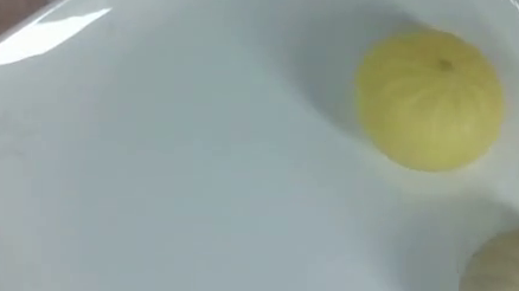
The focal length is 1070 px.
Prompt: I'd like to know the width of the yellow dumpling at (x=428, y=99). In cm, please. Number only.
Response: 5.4

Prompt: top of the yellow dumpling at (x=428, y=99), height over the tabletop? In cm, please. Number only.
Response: 3.8

